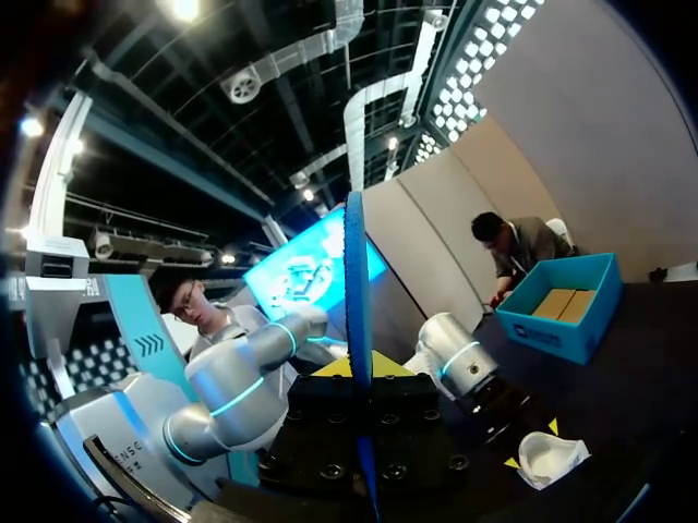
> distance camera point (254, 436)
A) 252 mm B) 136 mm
A)
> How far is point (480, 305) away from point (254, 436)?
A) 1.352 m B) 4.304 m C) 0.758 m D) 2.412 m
D)
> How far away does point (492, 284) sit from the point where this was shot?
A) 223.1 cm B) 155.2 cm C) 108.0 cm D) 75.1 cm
A)
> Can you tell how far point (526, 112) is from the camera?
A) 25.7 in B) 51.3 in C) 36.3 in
C)
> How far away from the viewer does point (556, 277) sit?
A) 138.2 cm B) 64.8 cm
B)
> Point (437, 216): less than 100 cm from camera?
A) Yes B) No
B)
